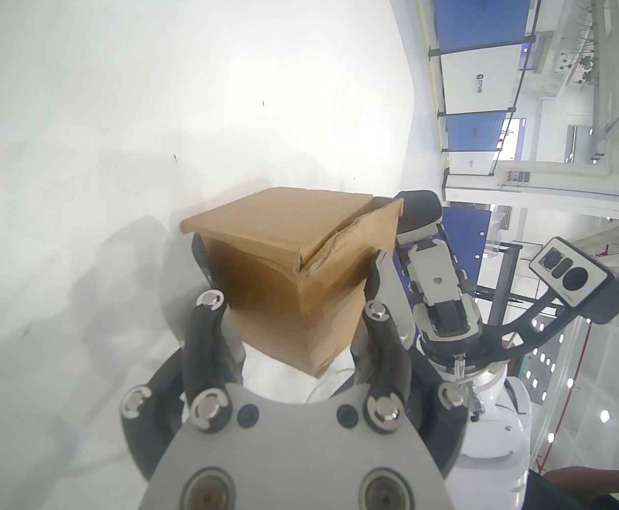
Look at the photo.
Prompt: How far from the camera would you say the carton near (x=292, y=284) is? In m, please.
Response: About 0.094 m from the camera.

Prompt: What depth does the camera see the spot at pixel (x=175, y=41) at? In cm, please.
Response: Maybe 10.5 cm.

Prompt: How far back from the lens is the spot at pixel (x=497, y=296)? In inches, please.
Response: Depth: 62.0 in.

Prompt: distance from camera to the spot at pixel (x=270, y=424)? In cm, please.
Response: That's 5.7 cm.

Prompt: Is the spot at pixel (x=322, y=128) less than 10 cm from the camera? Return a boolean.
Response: False

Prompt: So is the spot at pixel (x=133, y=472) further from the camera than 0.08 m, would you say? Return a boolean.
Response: True

